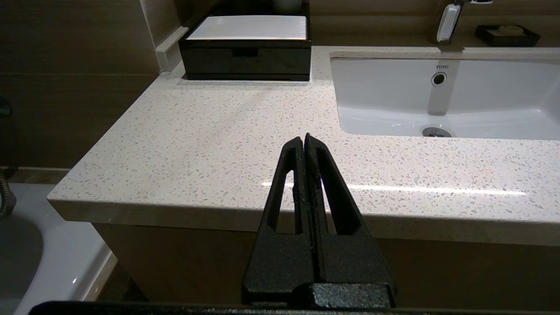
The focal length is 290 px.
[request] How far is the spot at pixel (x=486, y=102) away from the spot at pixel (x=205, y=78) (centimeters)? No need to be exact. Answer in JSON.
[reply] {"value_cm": 60}
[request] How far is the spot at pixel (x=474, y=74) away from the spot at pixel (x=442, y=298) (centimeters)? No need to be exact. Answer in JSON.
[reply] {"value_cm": 46}
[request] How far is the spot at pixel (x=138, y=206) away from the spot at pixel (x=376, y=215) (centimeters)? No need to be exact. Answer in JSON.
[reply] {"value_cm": 24}
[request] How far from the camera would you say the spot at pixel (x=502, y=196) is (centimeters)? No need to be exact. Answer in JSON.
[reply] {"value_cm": 28}
